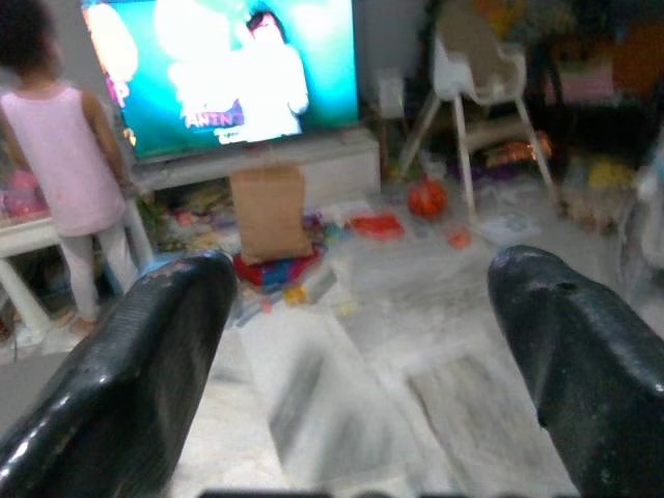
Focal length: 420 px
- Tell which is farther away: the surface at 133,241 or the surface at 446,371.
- The surface at 133,241.
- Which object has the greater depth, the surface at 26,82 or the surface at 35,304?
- The surface at 35,304.
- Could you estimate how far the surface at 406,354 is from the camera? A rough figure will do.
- Approx. 1186 mm.
